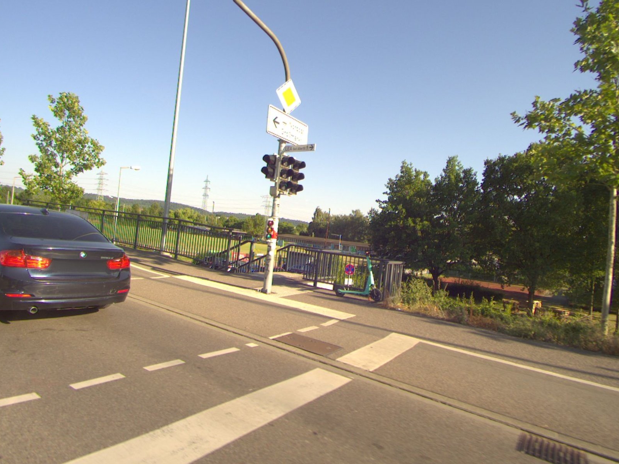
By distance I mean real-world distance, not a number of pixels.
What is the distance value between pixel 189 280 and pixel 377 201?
3012 centimetres

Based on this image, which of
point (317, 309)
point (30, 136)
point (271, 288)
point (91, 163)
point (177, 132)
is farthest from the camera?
point (91, 163)

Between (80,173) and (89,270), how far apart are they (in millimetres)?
19734

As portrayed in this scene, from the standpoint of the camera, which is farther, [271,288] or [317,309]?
[271,288]

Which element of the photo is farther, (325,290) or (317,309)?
(325,290)

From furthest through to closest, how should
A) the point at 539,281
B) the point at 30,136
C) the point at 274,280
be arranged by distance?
the point at 539,281 > the point at 30,136 > the point at 274,280

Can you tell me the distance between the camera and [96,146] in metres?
21.2

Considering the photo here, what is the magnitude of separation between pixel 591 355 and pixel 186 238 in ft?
37.3

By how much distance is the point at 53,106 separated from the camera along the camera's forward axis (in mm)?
20273

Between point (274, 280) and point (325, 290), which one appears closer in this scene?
point (325, 290)

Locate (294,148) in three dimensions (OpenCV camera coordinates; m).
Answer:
(-0.35, -1.89, 9.05)

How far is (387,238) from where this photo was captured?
3709 centimetres

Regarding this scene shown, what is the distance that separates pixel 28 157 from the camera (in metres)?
20.5

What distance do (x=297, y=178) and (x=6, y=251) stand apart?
586 cm

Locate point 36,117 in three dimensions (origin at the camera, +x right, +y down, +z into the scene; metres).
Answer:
(-13.56, -5.46, 19.59)

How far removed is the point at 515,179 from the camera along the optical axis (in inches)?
1194

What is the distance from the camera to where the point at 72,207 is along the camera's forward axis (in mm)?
17432

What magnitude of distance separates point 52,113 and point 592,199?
36.4m

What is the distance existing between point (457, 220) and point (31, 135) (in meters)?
31.1

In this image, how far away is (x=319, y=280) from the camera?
1276cm

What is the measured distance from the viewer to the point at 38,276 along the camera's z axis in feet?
13.9

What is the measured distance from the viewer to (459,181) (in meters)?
36.0

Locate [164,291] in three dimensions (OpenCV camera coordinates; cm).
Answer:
(-308, 122, 817)
